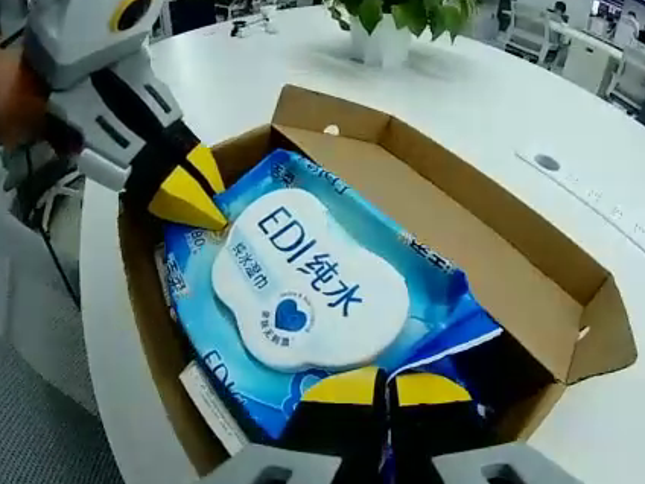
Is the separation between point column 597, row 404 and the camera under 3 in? nope
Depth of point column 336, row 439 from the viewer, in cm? 6.7 cm
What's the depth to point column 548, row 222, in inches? 9.1 in
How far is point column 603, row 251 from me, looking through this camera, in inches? 10.1 in
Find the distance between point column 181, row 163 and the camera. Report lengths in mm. 178 mm
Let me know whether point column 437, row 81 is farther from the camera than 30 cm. yep
